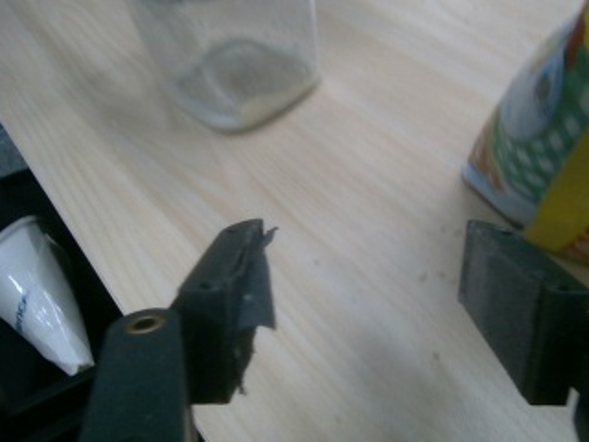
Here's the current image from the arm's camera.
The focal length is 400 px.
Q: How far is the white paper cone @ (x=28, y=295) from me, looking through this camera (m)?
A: 0.244 m
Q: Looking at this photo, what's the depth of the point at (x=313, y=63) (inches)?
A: 8.4 in
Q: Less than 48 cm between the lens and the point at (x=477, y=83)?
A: Yes
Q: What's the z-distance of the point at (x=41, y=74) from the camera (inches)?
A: 10.1 in
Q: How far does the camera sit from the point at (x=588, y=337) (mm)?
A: 63 mm
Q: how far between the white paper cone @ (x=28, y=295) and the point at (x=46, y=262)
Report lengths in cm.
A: 2.2 cm
